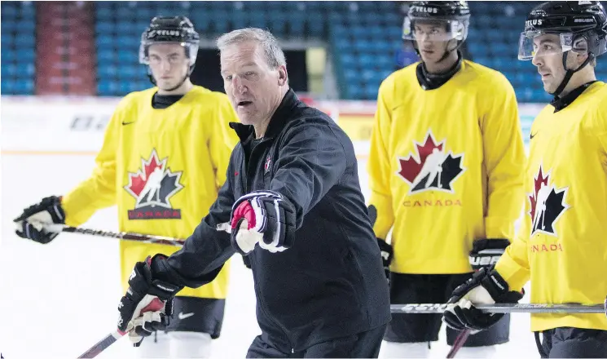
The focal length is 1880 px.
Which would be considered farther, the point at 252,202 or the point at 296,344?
the point at 296,344

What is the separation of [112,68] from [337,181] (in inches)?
719

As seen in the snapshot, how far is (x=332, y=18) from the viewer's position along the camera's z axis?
896 inches

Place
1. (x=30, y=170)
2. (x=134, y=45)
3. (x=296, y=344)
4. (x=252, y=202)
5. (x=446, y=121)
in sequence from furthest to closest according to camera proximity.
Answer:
1. (x=134, y=45)
2. (x=30, y=170)
3. (x=446, y=121)
4. (x=296, y=344)
5. (x=252, y=202)

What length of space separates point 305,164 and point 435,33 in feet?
8.67

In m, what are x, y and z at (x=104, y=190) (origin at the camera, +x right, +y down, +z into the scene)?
(-0.74, 0.04, 6.96)

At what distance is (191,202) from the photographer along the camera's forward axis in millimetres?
6375

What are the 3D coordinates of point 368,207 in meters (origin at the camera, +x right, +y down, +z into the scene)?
(0.22, 0.09, 6.29)

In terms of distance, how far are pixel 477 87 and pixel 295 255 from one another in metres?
2.30

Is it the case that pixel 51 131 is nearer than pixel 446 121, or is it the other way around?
pixel 446 121

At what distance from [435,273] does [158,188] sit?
1014mm

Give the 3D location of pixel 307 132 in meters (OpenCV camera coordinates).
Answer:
(0.01, -0.09, 3.79)

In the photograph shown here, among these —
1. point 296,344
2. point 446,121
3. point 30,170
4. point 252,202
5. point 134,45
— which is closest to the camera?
point 252,202

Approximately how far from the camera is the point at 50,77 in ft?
72.7

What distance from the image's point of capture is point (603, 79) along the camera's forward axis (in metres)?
20.2

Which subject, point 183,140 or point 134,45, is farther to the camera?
point 134,45

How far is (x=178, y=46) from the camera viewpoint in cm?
662

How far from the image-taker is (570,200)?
182 inches

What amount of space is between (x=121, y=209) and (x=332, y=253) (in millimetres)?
2851

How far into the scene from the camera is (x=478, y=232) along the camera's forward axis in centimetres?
612

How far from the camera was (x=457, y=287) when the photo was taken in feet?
18.2

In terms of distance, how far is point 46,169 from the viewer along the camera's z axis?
1379cm

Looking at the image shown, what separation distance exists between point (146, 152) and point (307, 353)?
2715mm
